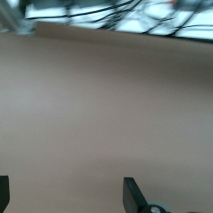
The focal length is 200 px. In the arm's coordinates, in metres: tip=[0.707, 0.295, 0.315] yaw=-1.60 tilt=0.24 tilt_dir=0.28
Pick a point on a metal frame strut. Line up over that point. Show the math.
Metal frame strut: at (1, 11)
Going straight down, the gripper lands at: (85, 149)
Offset right in the image: about -0.169 m
Offset up in the image: about 0.300 m
Image right, in the arm's axes = (cos(yaw), sin(yaw)) = (cos(-1.60), sin(-1.60)) = (-0.029, -1.000)
Image up, in the arm's axes = (-sin(yaw), cos(yaw)) = (1.000, -0.029)
Move = offset right * image right + offset up * image up = -0.169 * (-0.029, -1.000) + 0.300 * (1.000, -0.029) = (0.305, 0.160) m
Goal = tip + move = (0.707, 0.295) + (0.305, 0.160) = (1.012, 0.455) m
Length of the move = sqrt(0.305^2 + 0.160^2) = 0.344 m
Lined up to begin with (within 0.02 m)? 0.344 >= 0.02, so no
